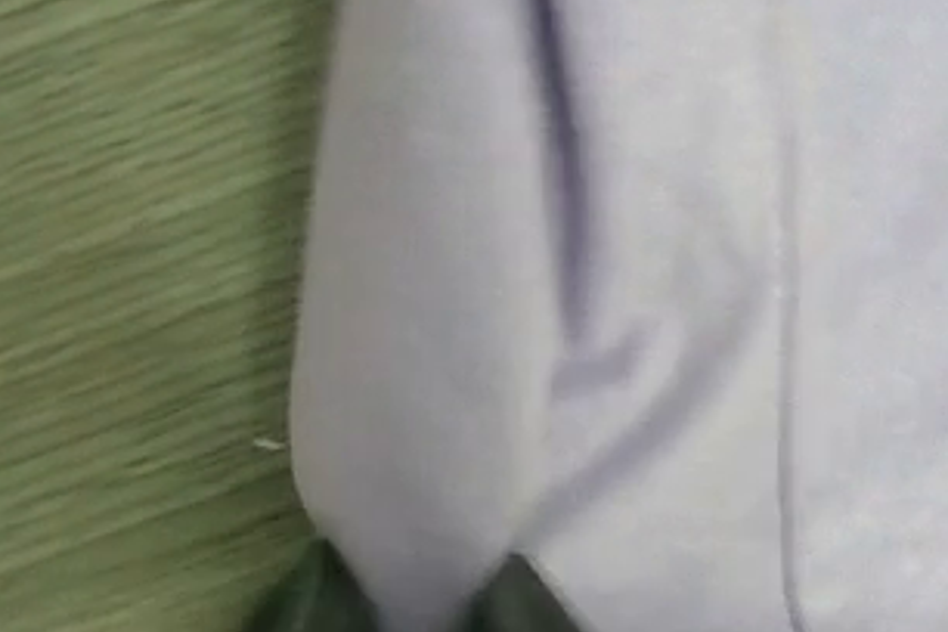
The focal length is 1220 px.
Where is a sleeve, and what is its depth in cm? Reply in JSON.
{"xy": [429, 255], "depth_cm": 14.2}
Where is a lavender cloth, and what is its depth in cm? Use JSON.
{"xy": [869, 230], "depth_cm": 15.1}
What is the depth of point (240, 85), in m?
0.14
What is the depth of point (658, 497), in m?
0.15
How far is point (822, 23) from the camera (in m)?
0.14
